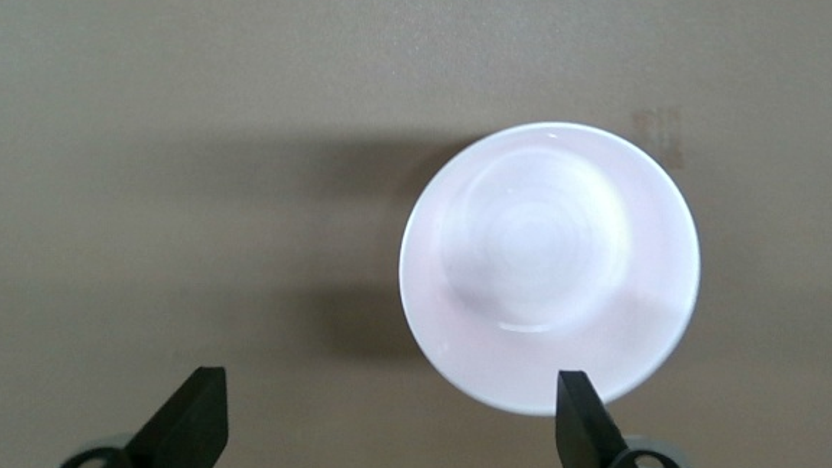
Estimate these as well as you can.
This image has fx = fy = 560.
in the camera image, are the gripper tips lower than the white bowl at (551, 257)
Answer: Yes.
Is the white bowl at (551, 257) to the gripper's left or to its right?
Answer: I'm going with right.
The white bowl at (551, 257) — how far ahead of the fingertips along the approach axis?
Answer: 0.104 meters or so.
